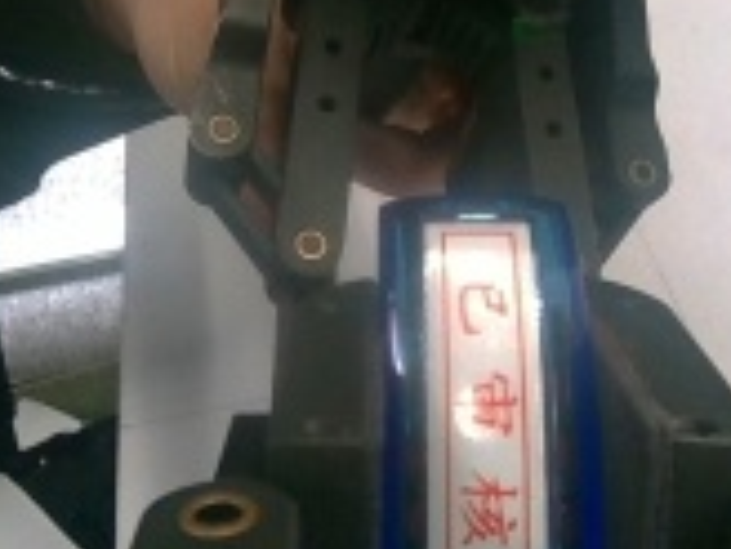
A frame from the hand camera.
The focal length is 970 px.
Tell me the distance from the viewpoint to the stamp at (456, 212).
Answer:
4.2 inches.
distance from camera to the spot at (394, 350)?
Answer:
3.8 inches.
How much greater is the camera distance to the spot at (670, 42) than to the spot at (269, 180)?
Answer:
11.4 inches.
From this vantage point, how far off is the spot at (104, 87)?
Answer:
10.5 inches.
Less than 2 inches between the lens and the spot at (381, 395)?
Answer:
No.
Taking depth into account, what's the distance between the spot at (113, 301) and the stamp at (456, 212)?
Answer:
52.9 inches.
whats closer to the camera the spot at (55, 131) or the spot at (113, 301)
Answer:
The spot at (55, 131).
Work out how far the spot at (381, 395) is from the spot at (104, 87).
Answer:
8.1 inches.
